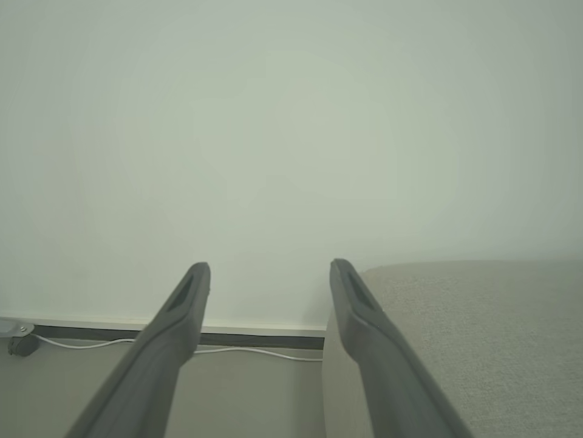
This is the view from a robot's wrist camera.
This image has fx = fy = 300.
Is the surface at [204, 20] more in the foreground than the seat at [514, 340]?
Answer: no
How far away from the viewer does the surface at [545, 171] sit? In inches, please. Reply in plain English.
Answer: The surface at [545, 171] sits 21.4 inches from the camera.
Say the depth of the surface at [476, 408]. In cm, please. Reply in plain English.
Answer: The estimated depth of the surface at [476, 408] from the camera is 24.0 centimeters.
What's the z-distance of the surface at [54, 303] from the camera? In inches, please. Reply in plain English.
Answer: Seen from the camera, the surface at [54, 303] lies at a depth of 27.5 inches.
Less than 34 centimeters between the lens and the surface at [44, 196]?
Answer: no
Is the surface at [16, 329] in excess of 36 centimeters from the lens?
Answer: yes
